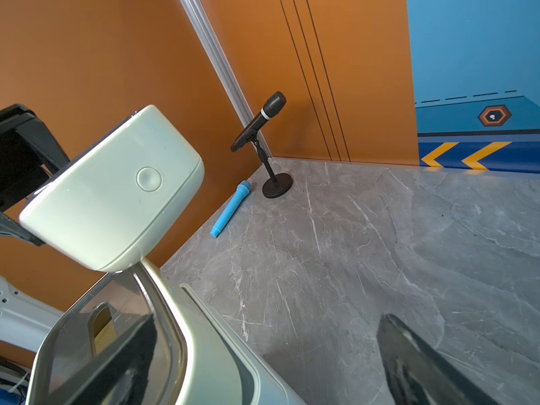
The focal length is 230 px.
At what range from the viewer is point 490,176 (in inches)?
19.51

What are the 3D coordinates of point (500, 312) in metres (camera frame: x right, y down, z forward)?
(0.334, 0.149, 0.336)

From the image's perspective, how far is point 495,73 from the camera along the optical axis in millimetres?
420

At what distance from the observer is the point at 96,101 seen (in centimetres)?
63.5

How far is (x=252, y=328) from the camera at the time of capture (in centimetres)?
48.7

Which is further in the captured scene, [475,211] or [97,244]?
[475,211]

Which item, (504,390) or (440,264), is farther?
(440,264)

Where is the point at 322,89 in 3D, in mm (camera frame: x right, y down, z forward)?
(153, -310, 660)

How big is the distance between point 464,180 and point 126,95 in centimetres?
92.9

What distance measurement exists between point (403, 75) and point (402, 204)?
0.274 metres

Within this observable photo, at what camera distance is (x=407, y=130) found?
589 millimetres

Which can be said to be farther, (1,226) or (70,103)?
(70,103)

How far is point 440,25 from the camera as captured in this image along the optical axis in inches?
16.60

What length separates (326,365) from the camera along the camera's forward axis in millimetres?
383

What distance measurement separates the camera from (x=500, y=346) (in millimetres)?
313

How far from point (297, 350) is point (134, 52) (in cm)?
85.9

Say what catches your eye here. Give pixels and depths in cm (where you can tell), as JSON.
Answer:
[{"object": "stand", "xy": [278, 186], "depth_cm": 81.2}, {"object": "blue cylinder", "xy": [231, 208], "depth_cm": 81.0}, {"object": "dark brown slotted lid", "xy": [175, 350]}]

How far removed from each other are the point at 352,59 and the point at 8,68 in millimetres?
823
